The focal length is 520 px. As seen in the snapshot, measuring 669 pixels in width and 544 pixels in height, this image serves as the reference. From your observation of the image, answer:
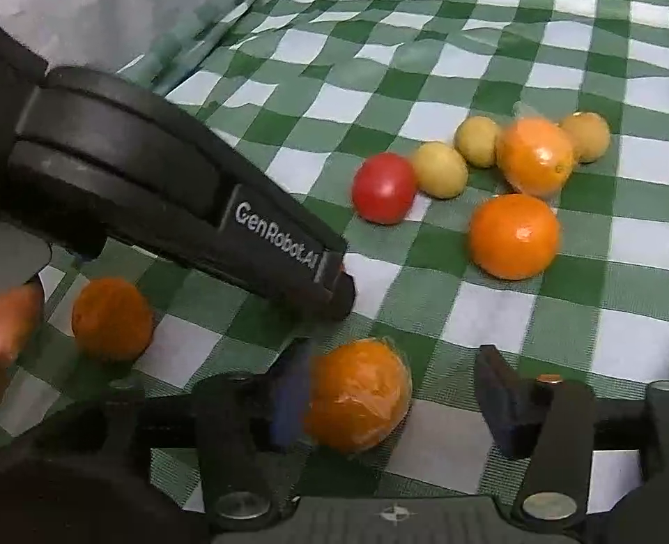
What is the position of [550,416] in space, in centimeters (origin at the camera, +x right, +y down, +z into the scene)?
(3.7, 2.6, 8.3)

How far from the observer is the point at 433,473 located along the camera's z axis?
170 millimetres

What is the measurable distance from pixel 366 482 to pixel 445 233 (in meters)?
0.120

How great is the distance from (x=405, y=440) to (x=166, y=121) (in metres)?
0.141

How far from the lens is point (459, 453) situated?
17.2 cm

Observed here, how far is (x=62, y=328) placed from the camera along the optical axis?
23.7 cm

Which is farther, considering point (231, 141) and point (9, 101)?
point (231, 141)

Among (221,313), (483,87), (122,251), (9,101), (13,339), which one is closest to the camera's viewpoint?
(9,101)

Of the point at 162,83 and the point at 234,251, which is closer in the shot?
the point at 234,251

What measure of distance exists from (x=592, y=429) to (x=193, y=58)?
38.9 cm

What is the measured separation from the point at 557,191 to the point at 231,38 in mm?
304

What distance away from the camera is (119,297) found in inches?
8.32

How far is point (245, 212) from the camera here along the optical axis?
0.344 feet

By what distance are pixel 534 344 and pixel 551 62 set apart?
204 millimetres

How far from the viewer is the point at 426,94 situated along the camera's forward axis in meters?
0.300

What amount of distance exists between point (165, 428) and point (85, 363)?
6.50 inches

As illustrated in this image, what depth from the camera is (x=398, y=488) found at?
0.553 ft

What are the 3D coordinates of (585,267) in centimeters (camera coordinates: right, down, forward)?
(11.0, -0.1, 21.1)

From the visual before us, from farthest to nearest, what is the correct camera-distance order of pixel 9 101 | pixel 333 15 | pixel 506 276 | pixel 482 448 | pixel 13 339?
pixel 333 15
pixel 506 276
pixel 482 448
pixel 13 339
pixel 9 101

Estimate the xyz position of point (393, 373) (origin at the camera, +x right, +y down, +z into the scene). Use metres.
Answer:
(0.016, 0.028, 0.141)

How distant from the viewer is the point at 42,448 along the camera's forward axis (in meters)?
0.069

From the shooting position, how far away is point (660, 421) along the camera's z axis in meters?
0.072
